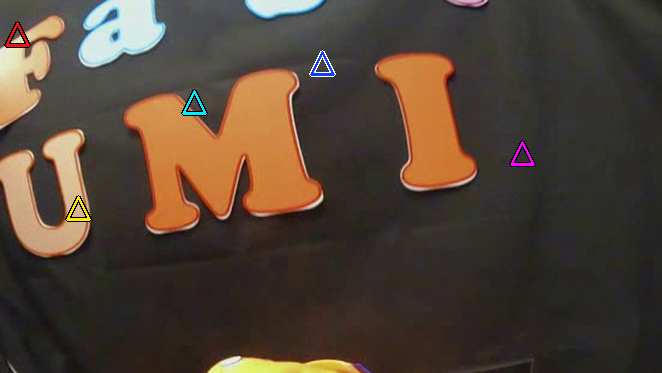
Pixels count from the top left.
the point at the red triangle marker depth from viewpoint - 0.74m
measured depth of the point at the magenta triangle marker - 0.76m
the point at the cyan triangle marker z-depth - 0.75m
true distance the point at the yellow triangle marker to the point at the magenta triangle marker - 0.98m
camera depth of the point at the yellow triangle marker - 0.72m
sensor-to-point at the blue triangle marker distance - 0.77m
